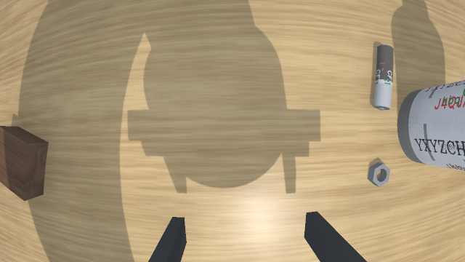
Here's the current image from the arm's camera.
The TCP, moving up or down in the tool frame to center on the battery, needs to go 9 centimetres up.
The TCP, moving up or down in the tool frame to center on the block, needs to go 3 centimetres up.
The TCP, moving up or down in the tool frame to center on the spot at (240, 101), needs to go 7 centimetres up.
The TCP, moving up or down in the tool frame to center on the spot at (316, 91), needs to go 8 centimetres up.
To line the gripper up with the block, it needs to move 18 centimetres to the left.
